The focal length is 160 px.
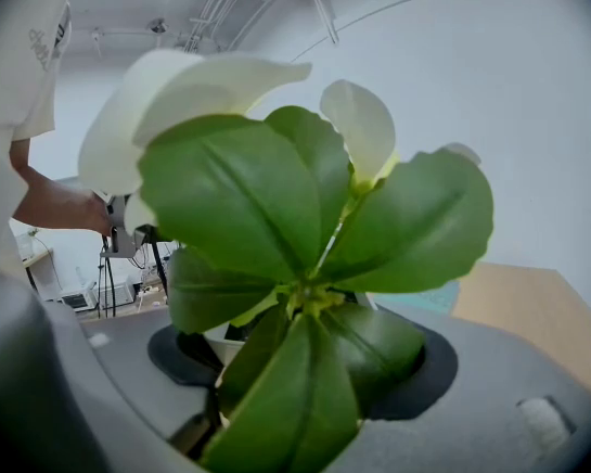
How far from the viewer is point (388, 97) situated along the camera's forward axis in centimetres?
56.0

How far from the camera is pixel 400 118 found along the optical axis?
56.3 cm

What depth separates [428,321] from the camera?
0.838 feet

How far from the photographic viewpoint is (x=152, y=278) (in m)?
1.48

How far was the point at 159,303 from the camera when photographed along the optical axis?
1.43 meters

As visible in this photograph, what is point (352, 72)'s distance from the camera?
623 millimetres

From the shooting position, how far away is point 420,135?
20.85 inches
